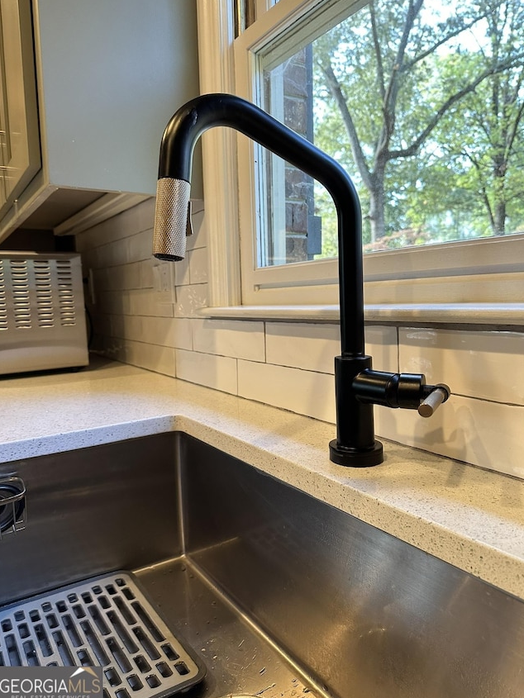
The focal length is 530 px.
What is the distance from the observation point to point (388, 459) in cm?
65

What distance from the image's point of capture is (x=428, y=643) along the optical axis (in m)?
0.56

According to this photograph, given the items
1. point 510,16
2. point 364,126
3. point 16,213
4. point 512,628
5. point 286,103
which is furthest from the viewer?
point 16,213

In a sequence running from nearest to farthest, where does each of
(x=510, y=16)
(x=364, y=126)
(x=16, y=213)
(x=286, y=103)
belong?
(x=510, y=16) → (x=364, y=126) → (x=286, y=103) → (x=16, y=213)

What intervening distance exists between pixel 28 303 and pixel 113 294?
0.34m

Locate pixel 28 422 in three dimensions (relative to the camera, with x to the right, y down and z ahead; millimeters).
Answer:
(-399, 126, 903)

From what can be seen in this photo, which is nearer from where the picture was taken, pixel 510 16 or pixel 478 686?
pixel 478 686

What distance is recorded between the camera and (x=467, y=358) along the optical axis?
0.61m

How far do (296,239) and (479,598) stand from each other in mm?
697

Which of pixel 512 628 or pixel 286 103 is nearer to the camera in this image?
pixel 512 628

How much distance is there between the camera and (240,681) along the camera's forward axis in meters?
0.68

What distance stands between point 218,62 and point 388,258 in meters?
0.61

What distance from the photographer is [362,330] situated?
0.61m

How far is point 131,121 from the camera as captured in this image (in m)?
1.05

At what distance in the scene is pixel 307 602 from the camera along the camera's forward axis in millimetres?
722

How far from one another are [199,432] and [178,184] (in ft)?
1.51

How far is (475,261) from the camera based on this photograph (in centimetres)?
66

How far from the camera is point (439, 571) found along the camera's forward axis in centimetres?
55

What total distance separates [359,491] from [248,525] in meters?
0.33

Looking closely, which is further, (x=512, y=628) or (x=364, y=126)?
(x=364, y=126)

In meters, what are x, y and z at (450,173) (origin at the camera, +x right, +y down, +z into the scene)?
(0.26, -0.24, 0.72)

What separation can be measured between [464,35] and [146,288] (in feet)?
3.25

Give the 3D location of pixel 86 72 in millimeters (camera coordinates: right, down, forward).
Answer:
(-329, -519, 991)
